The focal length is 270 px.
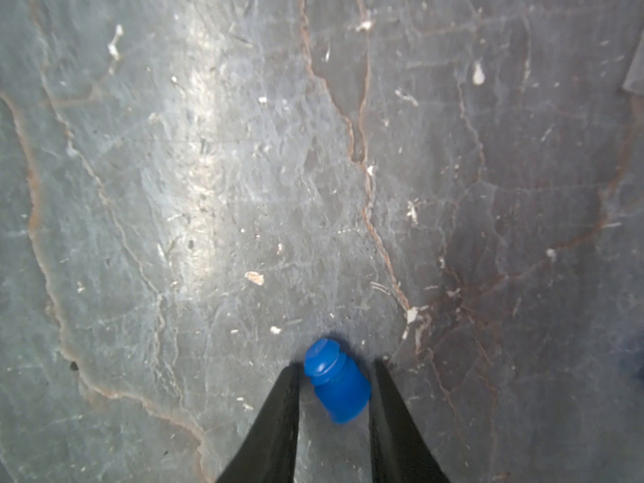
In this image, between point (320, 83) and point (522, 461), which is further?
point (522, 461)

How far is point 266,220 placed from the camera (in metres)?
0.087

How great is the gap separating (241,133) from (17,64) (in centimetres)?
6.6

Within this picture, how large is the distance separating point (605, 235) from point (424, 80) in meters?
0.074

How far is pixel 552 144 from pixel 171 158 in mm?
115

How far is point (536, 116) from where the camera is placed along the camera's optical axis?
0.077 m

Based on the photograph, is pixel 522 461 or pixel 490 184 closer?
pixel 490 184

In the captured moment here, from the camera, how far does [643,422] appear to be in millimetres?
99

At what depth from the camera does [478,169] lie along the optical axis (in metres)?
0.081

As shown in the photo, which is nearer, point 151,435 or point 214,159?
point 214,159

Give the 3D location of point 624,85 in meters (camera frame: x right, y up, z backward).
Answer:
(0.087, 0.042, -0.074)

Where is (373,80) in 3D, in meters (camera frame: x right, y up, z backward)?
(0.015, 0.043, -0.076)

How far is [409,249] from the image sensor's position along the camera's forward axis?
8.7cm

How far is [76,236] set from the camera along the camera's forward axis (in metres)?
0.090

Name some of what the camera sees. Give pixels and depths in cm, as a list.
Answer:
- blue stopper (337, 382): 8.8 cm

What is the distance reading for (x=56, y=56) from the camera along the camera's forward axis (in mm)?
78

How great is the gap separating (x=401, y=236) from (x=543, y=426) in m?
0.089

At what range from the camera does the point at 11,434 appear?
11.0 cm
